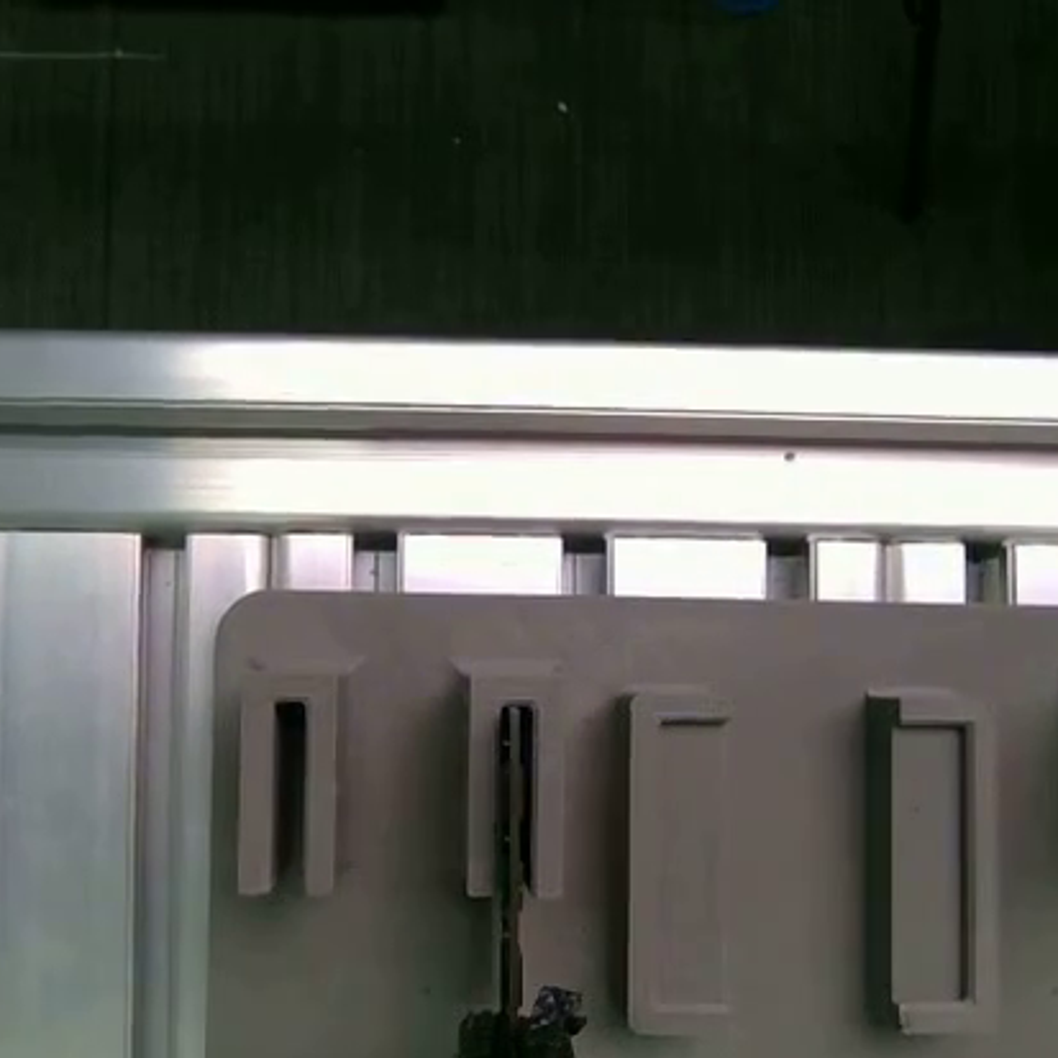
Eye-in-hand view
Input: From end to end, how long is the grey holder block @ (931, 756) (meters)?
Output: 0.059 metres
